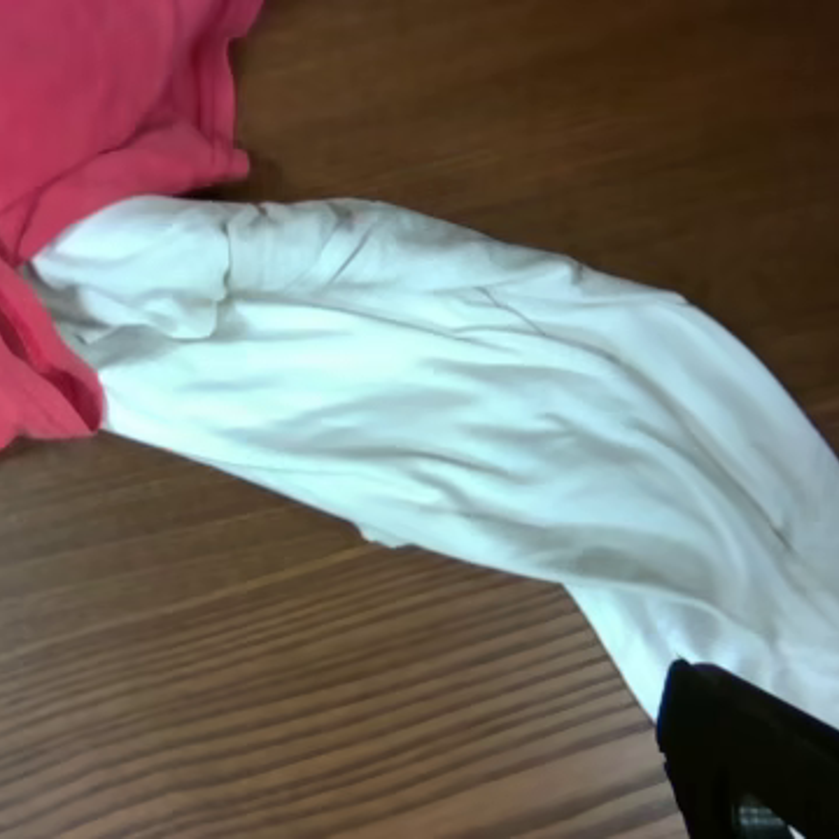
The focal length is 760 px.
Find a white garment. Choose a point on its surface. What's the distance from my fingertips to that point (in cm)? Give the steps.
Where the fingertips would meet: at (313, 695), depth: about 9.5 cm
White garment: at (457, 388), depth: about 30.8 cm
Ahead = object depth - fingertip depth = 30.8 - 9.5 = 21.3 cm
Right of the fingertips: about 5.8 cm
Down from the fingertips: about -4.7 cm
Distance = sqrt(ahead^2 + right^2 + down^2) = sqrt(21.3^2 + 5.8^2 + (-4.7)^2) = 22.6 cm
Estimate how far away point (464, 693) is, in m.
0.303
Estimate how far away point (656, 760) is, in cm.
30.4
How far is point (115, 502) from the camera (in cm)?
30.1
